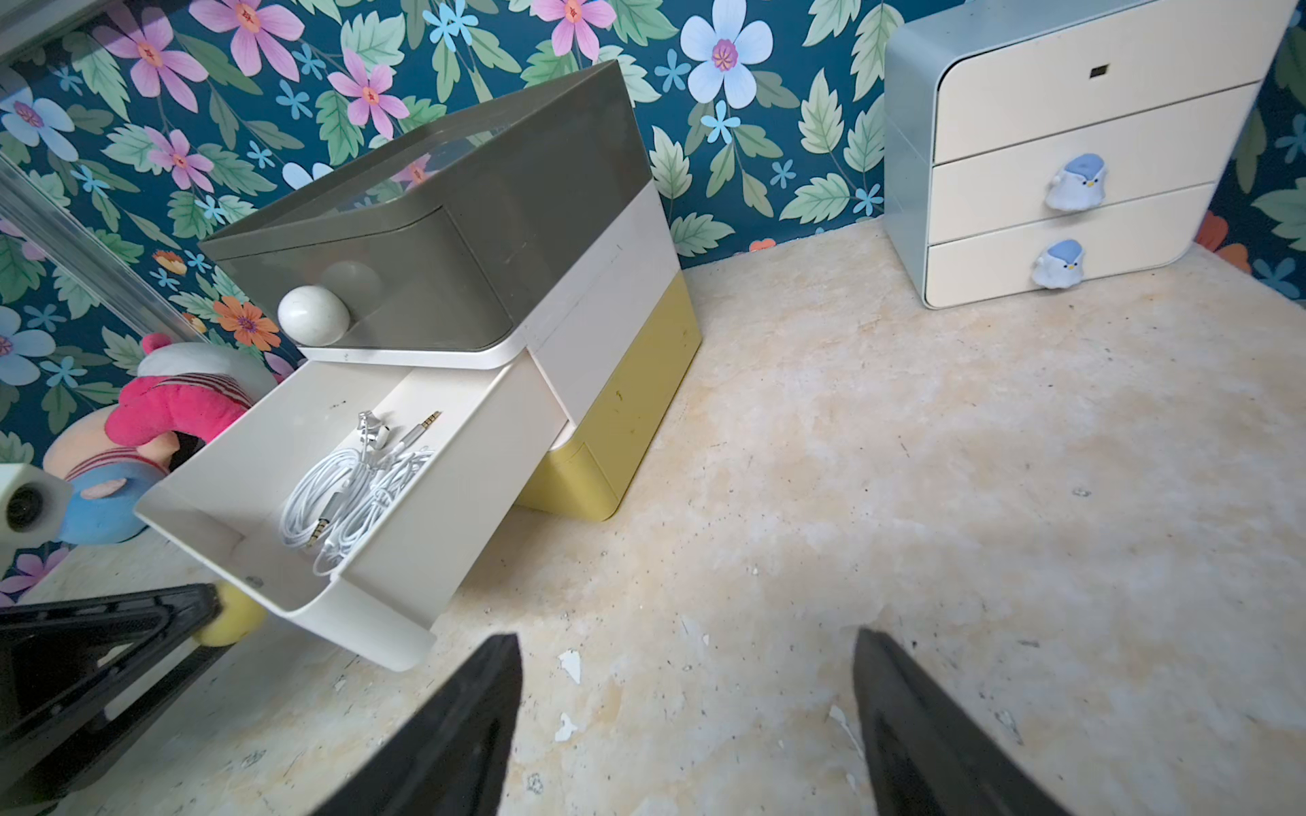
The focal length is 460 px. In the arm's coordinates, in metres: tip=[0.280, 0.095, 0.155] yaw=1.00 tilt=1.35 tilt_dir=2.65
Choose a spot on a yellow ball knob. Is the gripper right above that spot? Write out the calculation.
Yellow ball knob: pixel (229, 615)
Where the gripper would land: below the picture
Gap right in the picture ≈ -0.230 m
Gap up in the picture ≈ 0.059 m
Picture right, in the arm's axes = (cos(yaw), sin(yaw)) = (cos(1.00), sin(1.00)) = (0.540, 0.841)
Picture up, in the arm's axes = (-sin(yaw), cos(yaw)) = (-0.841, 0.540)
Move = gap right · picture right + gap up · picture up = -0.230 · (0.540, 0.841) + 0.059 · (-0.841, 0.540) = (-0.174, -0.162) m
Goal = tip + move = (0.280, 0.095) + (-0.174, -0.162) = (0.106, -0.067) m
Distance to move = √((-0.174)² + (-0.162)²) = 0.238 m
Lined up (within 0.02 m)? 0.238 ≥ 0.02, so no
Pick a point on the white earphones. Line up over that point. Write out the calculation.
White earphones: pixel (339, 494)
Where the gripper would land: below the picture
Gap right in the picture ≈ -0.221 m
Gap up in the picture ≈ 0.127 m
Picture right, in the arm's axes = (cos(yaw), sin(yaw)) = (cos(1.00), sin(1.00)) = (0.540, 0.841)
Picture up, in the arm's axes = (-sin(yaw), cos(yaw)) = (-0.841, 0.540)
Move = gap right · picture right + gap up · picture up = -0.221 · (0.540, 0.841) + 0.127 · (-0.841, 0.540) = (-0.226, -0.117) m
Goal = tip + move = (0.280, 0.095) + (-0.226, -0.117) = (0.054, -0.022) m
Distance to move = √((-0.226)² + (-0.117)²) = 0.254 m
Lined up before moving (within 0.02 m)? 0.254 ≥ 0.02, so no
